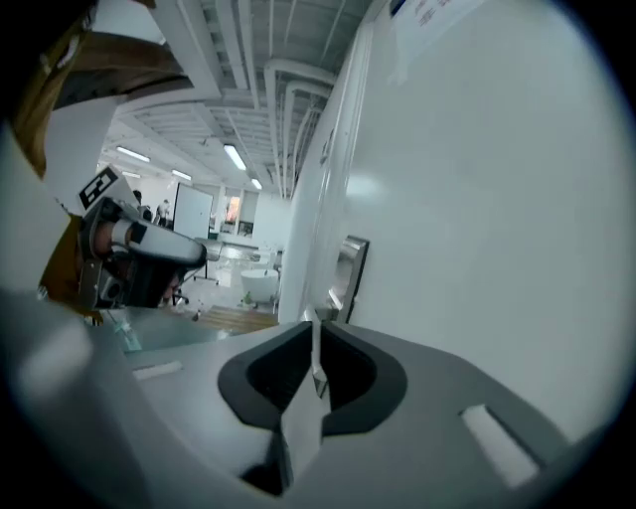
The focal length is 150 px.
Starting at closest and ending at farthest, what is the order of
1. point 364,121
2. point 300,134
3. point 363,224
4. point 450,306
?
point 450,306
point 363,224
point 364,121
point 300,134

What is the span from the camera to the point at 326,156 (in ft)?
1.797

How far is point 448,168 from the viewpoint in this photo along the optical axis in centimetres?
8.8

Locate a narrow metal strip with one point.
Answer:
(318, 370)

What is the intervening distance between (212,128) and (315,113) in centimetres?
165.9

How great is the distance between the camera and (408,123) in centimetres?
12.9

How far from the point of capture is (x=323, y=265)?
34.9cm

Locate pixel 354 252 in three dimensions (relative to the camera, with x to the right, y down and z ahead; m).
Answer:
(0.051, 0.001, 0.211)

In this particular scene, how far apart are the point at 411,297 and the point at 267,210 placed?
4.735 m

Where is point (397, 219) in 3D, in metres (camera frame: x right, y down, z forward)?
(0.083, -0.034, 0.147)

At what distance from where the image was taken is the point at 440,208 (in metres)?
0.096

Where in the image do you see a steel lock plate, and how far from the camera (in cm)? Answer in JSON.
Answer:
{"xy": [350, 269], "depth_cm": 21.1}

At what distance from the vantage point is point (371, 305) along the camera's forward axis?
0.166 m

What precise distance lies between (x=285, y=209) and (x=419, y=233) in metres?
4.611

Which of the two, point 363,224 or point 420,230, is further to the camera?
point 363,224

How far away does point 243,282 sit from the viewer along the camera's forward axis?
2.231 m

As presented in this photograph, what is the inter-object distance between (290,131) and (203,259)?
208.2 cm

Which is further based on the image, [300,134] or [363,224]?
[300,134]

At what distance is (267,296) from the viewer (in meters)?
2.438
